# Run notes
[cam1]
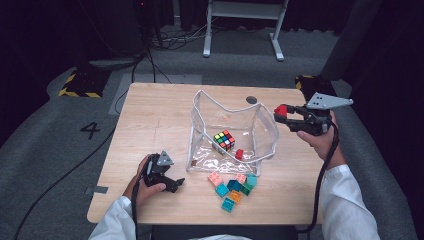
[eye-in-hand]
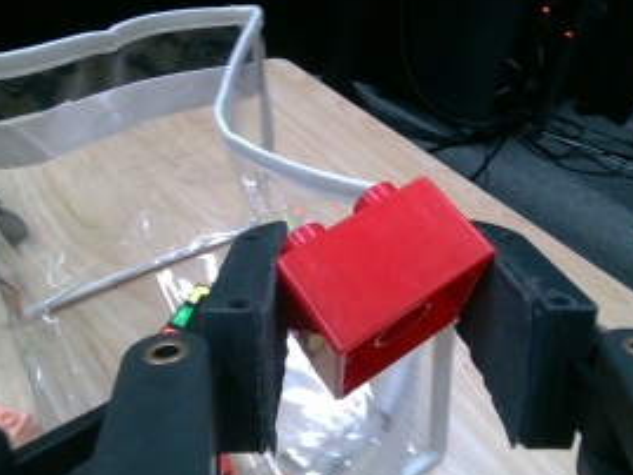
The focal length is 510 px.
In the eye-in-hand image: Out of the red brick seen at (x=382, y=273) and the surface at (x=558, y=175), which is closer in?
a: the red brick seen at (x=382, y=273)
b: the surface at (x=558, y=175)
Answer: a
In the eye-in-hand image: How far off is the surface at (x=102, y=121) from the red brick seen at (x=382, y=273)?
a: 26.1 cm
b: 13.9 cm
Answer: a
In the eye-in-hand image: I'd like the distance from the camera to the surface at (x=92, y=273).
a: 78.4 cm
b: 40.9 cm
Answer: b
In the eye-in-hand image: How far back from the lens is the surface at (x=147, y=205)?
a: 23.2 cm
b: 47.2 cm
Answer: b
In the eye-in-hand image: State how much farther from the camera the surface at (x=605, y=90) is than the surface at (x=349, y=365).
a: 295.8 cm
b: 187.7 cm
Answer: b
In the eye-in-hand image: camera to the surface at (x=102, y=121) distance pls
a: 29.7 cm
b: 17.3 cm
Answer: a
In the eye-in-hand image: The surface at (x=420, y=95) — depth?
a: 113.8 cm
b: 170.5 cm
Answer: b
